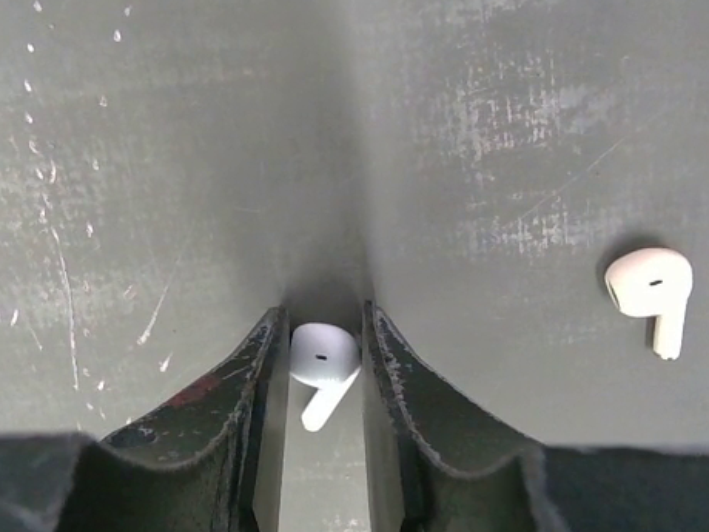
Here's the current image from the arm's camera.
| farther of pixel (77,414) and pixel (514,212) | pixel (77,414) |
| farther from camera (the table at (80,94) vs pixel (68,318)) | pixel (68,318) |
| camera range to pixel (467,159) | 13.6 centimetres |
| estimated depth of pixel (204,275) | 14.7 centimetres |
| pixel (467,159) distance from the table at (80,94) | 8.8 centimetres |
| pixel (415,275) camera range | 14.7 centimetres |
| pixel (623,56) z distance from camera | 12.7 centimetres |
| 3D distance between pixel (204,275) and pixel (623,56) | 10.7 centimetres |
